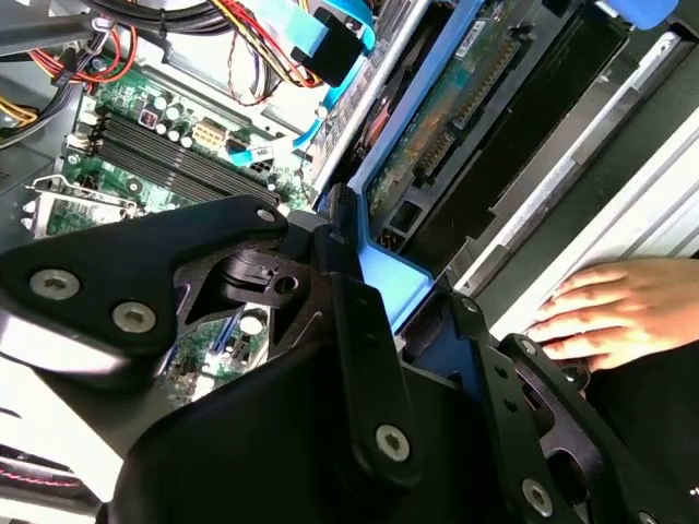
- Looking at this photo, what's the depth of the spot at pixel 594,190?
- It's roughly 0.172 m from the lens.
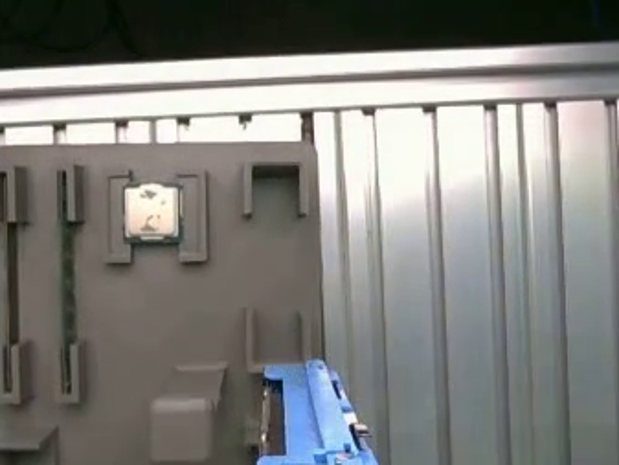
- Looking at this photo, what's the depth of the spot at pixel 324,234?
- It's roughly 0.473 m from the lens.
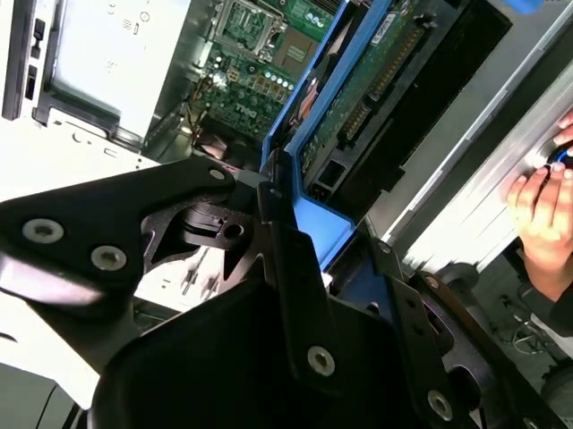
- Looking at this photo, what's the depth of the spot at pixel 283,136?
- It's roughly 0.203 m from the lens.
